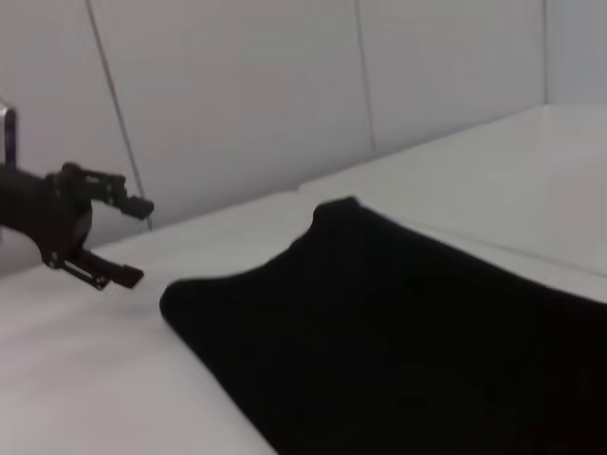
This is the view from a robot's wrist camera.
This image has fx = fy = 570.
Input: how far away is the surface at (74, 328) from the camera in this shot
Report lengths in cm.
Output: 51.9 centimeters
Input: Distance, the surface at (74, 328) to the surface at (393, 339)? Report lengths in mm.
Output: 291 millimeters
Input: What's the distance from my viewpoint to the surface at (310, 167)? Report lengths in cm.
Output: 92.5 centimeters
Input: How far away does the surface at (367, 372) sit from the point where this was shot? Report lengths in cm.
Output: 38.0 centimeters
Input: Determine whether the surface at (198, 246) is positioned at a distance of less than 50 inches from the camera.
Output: Yes
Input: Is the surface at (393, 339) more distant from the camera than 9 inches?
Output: Yes
